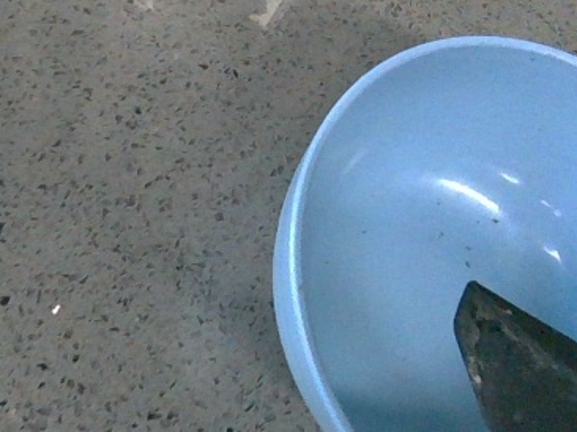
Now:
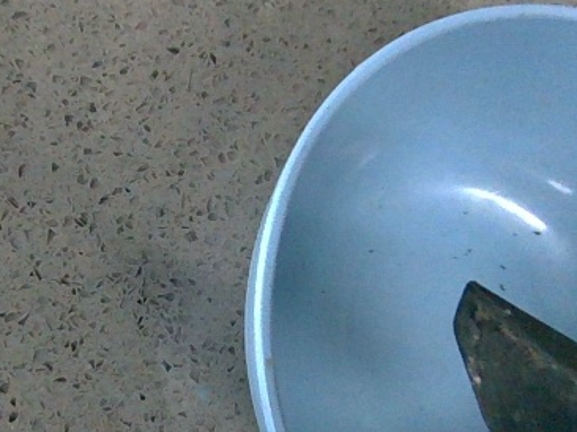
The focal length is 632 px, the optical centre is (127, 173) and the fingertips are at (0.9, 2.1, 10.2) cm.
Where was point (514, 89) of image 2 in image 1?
[477, 102]
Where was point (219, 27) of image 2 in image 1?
[240, 49]
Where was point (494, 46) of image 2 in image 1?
[460, 68]
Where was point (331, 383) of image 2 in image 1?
[335, 335]
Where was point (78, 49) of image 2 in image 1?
[126, 62]
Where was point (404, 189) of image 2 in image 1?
[390, 183]
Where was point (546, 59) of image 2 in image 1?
[500, 79]
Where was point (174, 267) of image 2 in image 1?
[205, 240]
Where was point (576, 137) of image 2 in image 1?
[524, 142]
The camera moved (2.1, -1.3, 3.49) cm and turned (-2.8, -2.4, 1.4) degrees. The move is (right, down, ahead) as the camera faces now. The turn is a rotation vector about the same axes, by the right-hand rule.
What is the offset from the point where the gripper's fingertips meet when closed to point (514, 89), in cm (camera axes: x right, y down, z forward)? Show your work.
Same point in image 1: (477, 102)
Lens distortion: small
Corrected for the turn = (477, 102) rotated by (2.8, 2.4, -1.4) degrees = (513, 59)
Disparity in y = 59 - 89 = -30 px
Pixels from centre = 59 - 173 = -114 px
Depth = (focal length * move down - pixels from centre * move ahead) / disparity = (632 * (-1.3) - (-114) * 3.49) / (-30) = (-821.6 - (-397.86)) / (-30) = -423.74 / (-30) = 14.1 cm
Right of the camera ~ 8.8 cm
Down from the camera ~ -1.9 cm
From the fingertips = (right, down, depth) - fingertips = (8.8, -1.9, 14.1) - (0.9, 2.1, 10.2) = (7.9, -4.0, 3.9) cm
Between the fingers? no
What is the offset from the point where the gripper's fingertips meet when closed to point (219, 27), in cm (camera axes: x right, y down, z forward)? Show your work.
Same point in image 1: (240, 49)
Lens distortion: small
Corrected for the turn = (240, 49) rotated by (2.8, 2.4, -1.4) degrees = (265, 12)
Disparity in x = 265 - 219 = 46 px
Pixels from centre = 265 - 127 = 138 px
Depth = (focal length * move right - pixels from centre * move ahead) / disparity = (632 * 2.1 - 138 * 3.49) / 46 = (1327.2 - 481.62) / 46 = 845.58 / 46 = 18.4 cm
Right of the camera = (x - centre x) * depth / focal length = (219 - 127) * 18.4 / 632 = 2.7 cm
Down from the camera = (y - centre y) * depth / focal length = (27 - 173) * 18.4 / 632 = -4.3 cm
From the fingertips = (right, down, depth) - fingertips = (2.7, -4.3, 18.4) - (0.9, 2.1, 10.2) = (1.8, -6.4, 8.2) cm
Between the fingers? no
